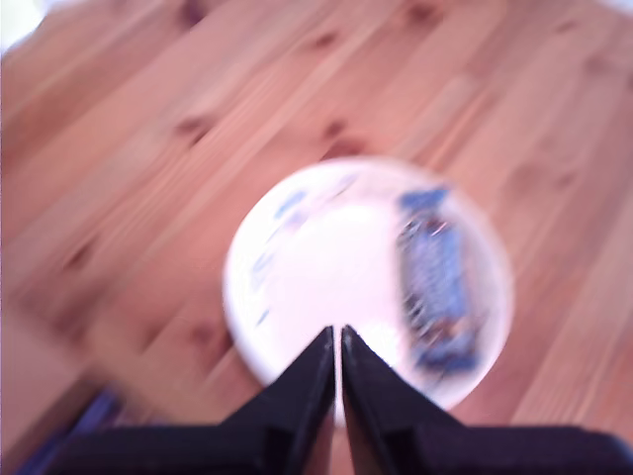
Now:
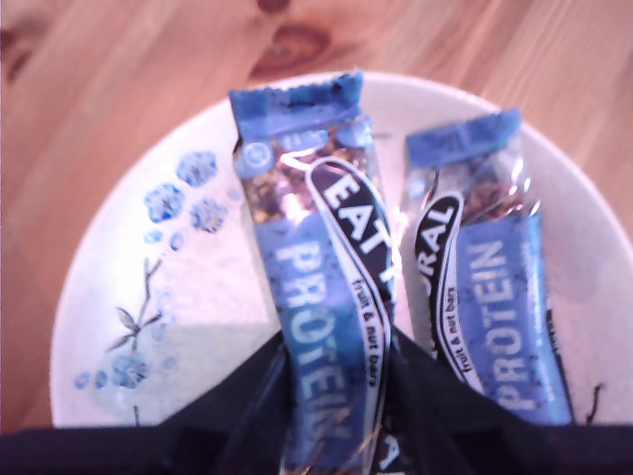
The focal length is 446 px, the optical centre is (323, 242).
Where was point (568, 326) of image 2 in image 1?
[468, 291]
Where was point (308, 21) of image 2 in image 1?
[349, 141]
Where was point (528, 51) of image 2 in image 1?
[458, 169]
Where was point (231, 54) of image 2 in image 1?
[309, 151]
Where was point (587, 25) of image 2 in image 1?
[488, 160]
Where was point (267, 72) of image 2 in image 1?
[327, 161]
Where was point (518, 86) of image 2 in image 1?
[452, 184]
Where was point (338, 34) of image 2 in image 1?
[364, 149]
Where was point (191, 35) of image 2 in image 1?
[289, 139]
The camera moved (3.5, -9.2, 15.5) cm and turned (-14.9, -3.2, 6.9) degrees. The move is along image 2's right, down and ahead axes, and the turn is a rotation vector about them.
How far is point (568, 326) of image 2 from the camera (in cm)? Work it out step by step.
Same point in image 1: (468, 291)
Lens distortion: small
Without the rotation = (468, 291) rotated by (14.9, 3.2, -6.9) degrees = (496, 154)
Disparity in y = 154 − 326 = -172 px
Pixels from centre = 154 − 242 = -88 px
Depth = (focal length × move down − pixels from centre × move ahead) ÷ disparity = (446 × (-9.2) − (-88) × 15.5) ÷ (-172) = (-4103.2 − (-1364)) ÷ (-172) = -2739.2 ÷ (-172) = 15.9 cm
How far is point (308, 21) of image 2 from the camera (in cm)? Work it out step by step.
Same point in image 1: (349, 141)
Lens distortion: small
Without the rotation = (349, 141) rotated by (14.9, 3.2, -6.9) degrees = (357, 3)
Disparity in x = 357 − 308 = 49 px
Pixels from centre = 357 − 323 = 34 px
Depth = (focal length × move right − pixels from centre × move ahead) ÷ disparity = (446 × 3.5 − 34 × 15.5) ÷ 49 = (1561 − 527) ÷ 49 = 1034 ÷ 49 = 21.1 cm
